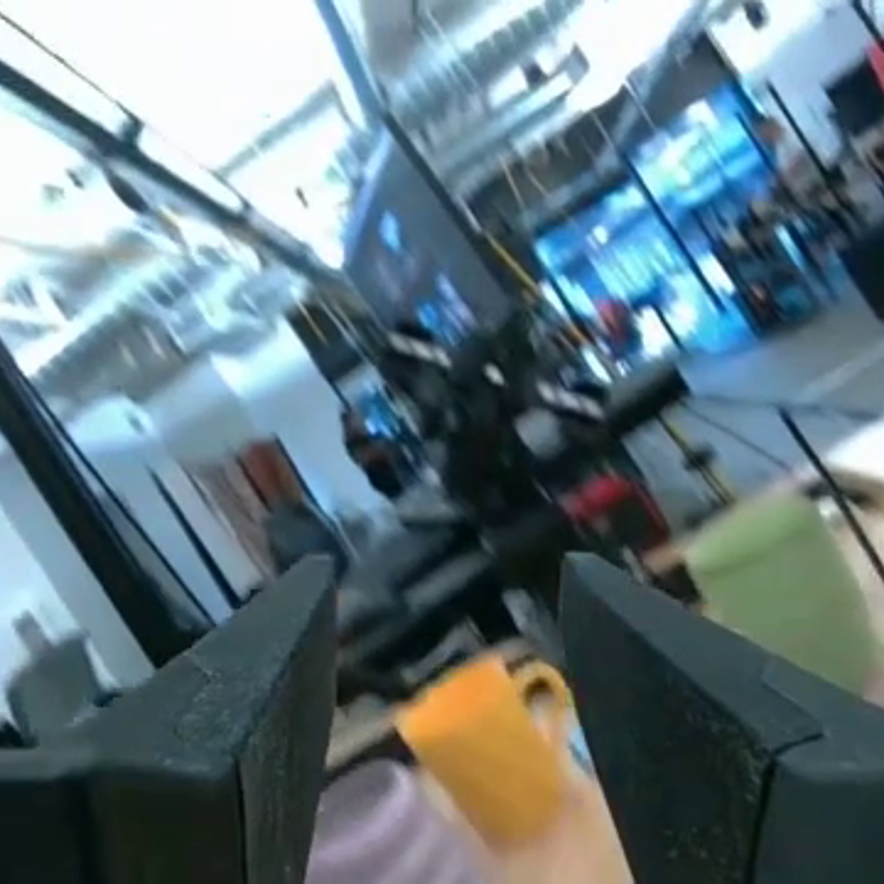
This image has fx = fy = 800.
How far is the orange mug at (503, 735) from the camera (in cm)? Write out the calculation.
Real size: about 12.0 cm
Edges: (450, 673), (561, 803)
Size in the image = sqrt((561 - 450)^2 + (803 - 673)^2) = 171 px
Depth = focal length * real size / size in the image = 800 * 12.0 / 171 = 56.1 cm
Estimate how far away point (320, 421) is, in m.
4.54
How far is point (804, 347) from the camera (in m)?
3.93
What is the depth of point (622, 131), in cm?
465.0
